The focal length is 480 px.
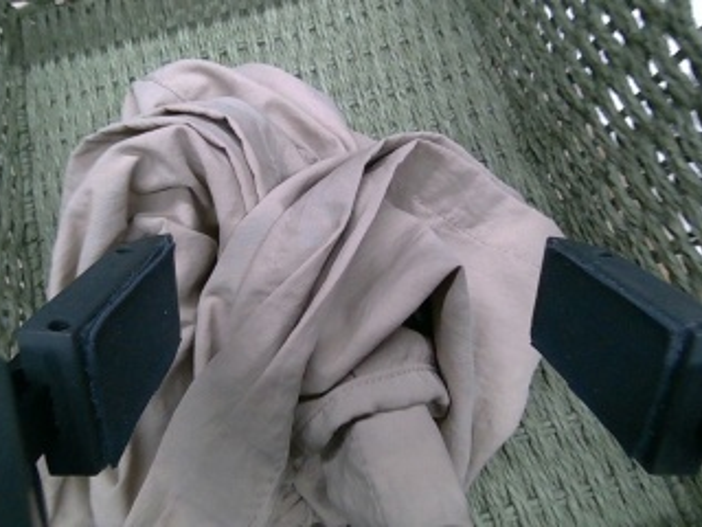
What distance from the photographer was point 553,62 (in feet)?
0.69

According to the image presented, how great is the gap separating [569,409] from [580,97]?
0.13m

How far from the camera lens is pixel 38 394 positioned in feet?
0.22

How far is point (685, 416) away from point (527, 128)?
18.9 cm

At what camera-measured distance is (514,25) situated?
23.0cm

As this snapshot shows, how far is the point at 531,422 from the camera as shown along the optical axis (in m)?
0.20

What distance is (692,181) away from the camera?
0.525ft

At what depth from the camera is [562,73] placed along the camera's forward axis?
0.672ft

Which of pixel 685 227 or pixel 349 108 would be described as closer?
pixel 685 227

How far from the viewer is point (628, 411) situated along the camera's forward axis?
3.13 inches

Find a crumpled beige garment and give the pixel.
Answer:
[323, 273]

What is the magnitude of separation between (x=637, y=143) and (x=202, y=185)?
161 mm

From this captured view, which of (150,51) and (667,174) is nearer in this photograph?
(667,174)

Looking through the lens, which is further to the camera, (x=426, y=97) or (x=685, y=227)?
(x=426, y=97)

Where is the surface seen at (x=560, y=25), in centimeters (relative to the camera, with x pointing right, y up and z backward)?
(8.7, 9.9, -20.1)

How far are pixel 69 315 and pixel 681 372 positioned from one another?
0.298ft

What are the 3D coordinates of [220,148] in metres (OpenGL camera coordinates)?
(-0.049, 0.043, -0.175)

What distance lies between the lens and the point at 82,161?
18.4cm
